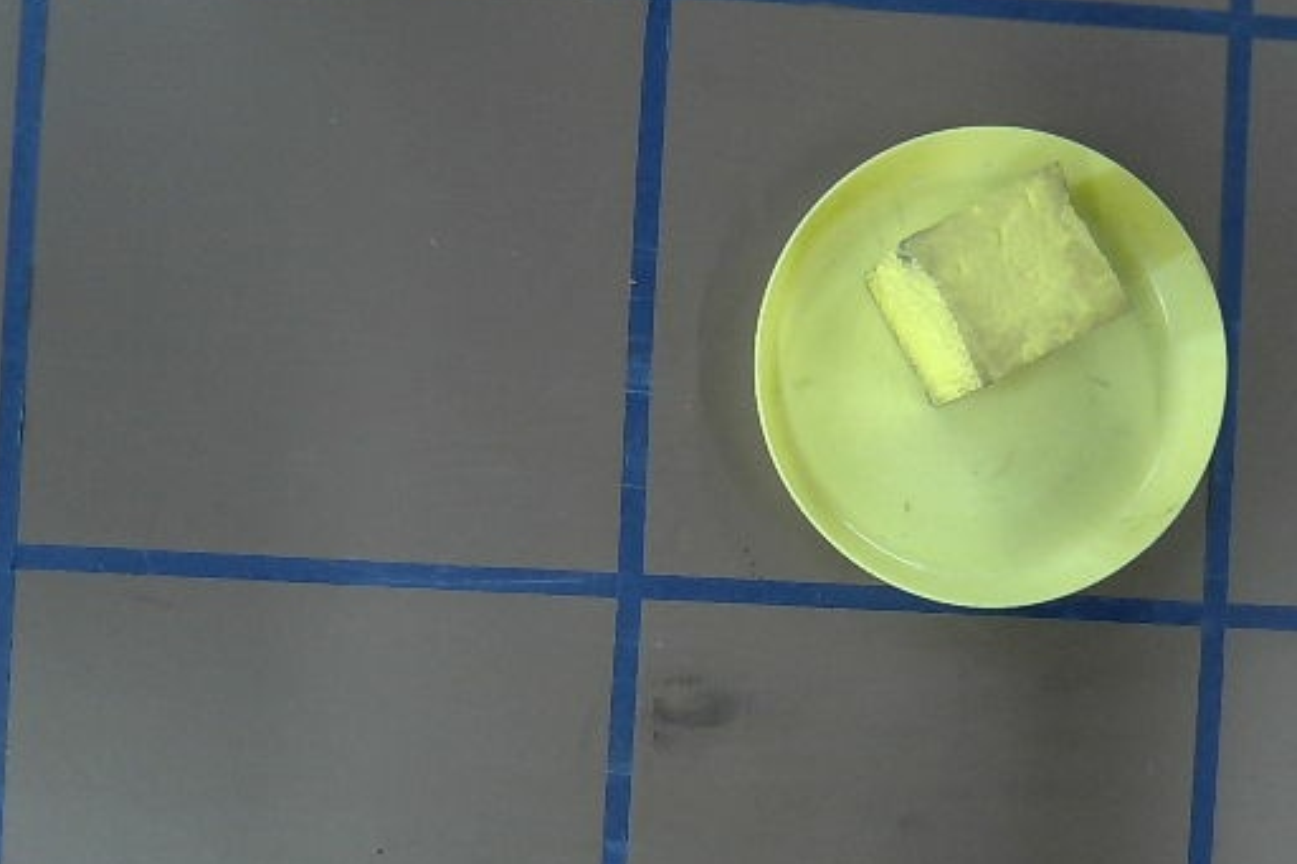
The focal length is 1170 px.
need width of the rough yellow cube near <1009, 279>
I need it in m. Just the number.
0.076
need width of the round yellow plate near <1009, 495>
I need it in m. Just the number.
0.183
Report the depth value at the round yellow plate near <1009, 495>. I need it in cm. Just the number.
46.6
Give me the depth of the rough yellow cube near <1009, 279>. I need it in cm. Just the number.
40.9
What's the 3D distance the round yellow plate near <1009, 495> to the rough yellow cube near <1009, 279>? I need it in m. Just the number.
0.093
